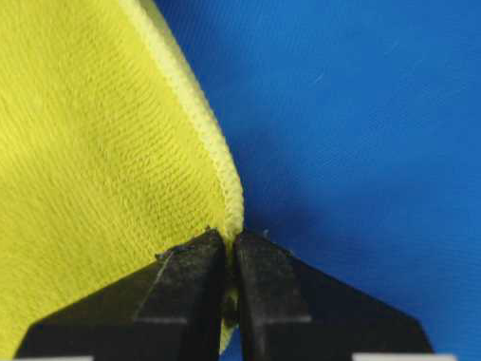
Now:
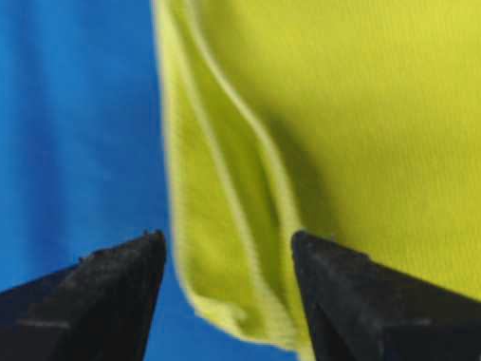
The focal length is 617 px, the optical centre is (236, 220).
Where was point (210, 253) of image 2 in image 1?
out of view
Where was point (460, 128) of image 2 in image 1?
out of view
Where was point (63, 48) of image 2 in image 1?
out of view
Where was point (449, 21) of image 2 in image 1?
out of view
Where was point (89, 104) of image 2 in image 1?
out of view
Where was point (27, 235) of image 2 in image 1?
out of view
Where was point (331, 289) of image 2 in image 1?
on the gripper
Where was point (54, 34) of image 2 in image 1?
out of view
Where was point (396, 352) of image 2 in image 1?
on the gripper
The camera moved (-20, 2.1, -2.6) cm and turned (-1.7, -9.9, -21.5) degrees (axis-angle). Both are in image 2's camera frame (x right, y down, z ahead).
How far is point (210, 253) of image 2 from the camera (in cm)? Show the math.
Same point in image 1: out of view, so can't triangulate
Depth: about 23.0 cm
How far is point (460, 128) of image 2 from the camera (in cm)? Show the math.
Same point in image 1: out of view, so can't triangulate
Depth: about 23.0 cm
